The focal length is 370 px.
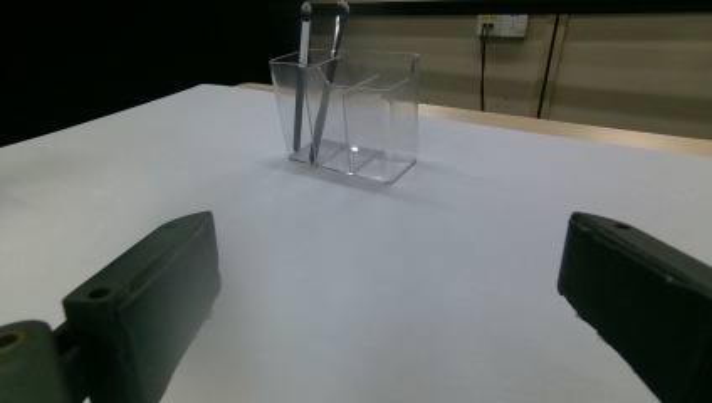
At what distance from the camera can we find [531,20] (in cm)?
125.5

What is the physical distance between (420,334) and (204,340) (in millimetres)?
118

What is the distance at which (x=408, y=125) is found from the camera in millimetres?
321

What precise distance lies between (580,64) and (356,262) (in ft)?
4.435

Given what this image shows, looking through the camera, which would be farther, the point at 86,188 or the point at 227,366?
the point at 86,188

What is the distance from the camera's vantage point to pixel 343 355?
18.5cm

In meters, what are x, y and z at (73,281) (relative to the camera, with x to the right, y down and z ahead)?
(-0.194, 0.055, 0.249)

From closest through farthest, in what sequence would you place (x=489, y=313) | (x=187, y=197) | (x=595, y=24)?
(x=489, y=313) < (x=187, y=197) < (x=595, y=24)

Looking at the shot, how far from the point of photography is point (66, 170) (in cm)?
40.6

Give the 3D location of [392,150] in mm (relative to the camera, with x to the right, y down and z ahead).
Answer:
(31, -42, 306)

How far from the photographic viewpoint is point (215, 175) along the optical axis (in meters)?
0.367

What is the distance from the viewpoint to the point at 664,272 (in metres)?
0.065

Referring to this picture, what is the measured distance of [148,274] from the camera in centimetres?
6.5

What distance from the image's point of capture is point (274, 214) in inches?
11.79

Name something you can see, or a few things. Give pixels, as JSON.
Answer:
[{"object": "clear plastic holder", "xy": [353, 116]}]

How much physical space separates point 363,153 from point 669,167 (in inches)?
10.28

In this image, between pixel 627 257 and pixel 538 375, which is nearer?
pixel 627 257

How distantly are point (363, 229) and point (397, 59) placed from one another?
0.155 meters
